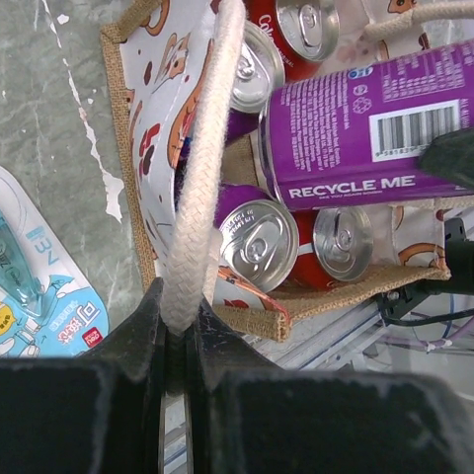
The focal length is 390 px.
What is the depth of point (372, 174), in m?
0.16
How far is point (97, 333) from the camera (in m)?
0.28
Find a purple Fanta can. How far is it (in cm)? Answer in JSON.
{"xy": [344, 135], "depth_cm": 16.3}
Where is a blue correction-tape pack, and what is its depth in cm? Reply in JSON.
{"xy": [17, 286], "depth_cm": 24.3}
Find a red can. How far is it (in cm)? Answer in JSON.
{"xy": [302, 27], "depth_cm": 23.1}
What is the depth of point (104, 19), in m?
0.29
